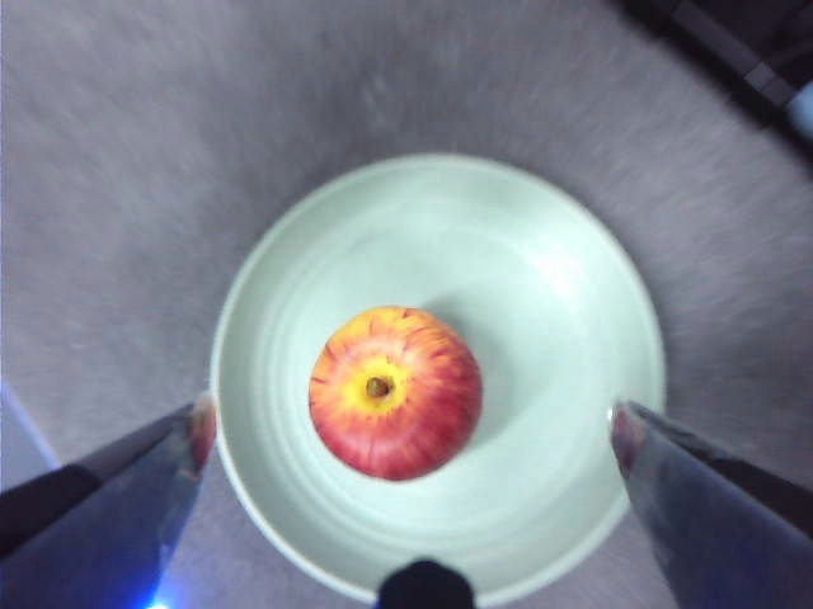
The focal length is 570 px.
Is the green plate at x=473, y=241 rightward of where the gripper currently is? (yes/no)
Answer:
yes
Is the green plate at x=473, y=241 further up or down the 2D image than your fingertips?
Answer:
up
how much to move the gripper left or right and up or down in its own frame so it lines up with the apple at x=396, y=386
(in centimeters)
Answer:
left: 0.7 cm; down: 3.1 cm
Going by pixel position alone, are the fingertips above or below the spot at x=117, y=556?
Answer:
above
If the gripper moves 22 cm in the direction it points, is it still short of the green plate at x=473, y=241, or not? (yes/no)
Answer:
no
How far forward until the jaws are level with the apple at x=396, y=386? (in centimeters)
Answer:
about 6.8 cm
